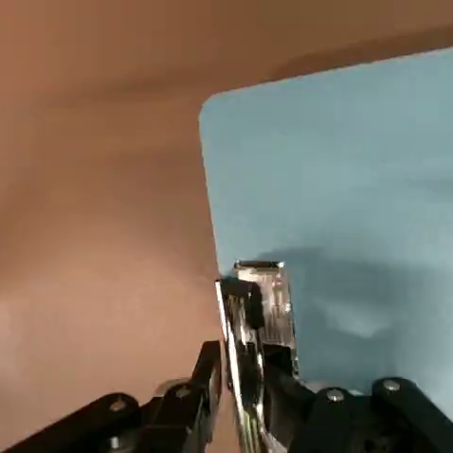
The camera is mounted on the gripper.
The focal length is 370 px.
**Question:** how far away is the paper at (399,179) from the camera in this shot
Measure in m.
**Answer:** Its depth is about 0.122 m.

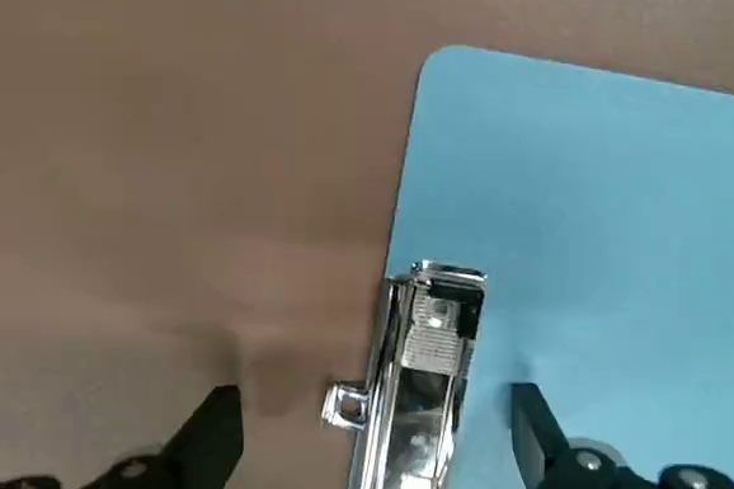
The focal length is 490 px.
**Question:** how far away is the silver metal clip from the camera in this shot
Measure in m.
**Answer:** Its depth is about 0.146 m.

